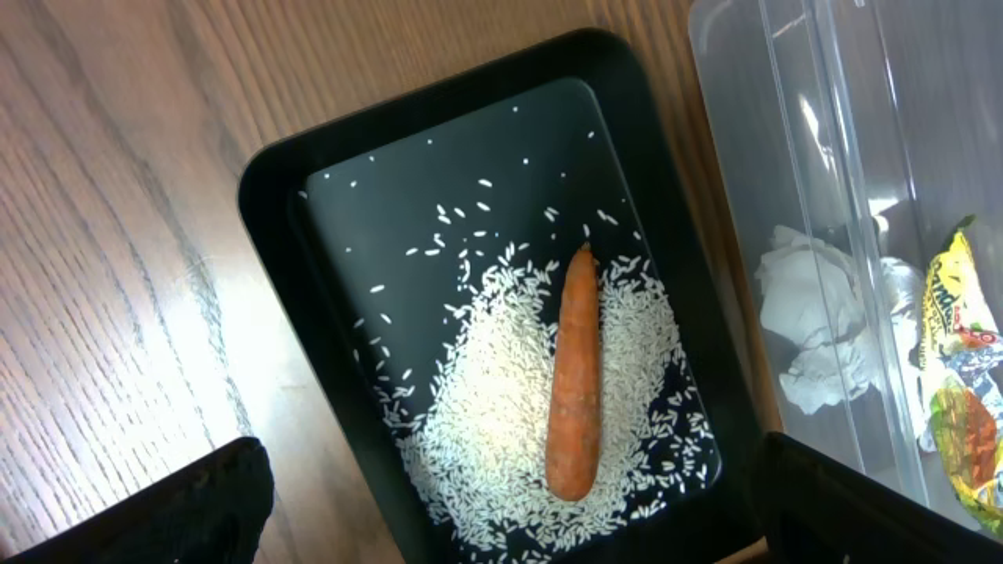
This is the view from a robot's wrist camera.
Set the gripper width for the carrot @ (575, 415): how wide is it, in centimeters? Approximately 2.2 cm.
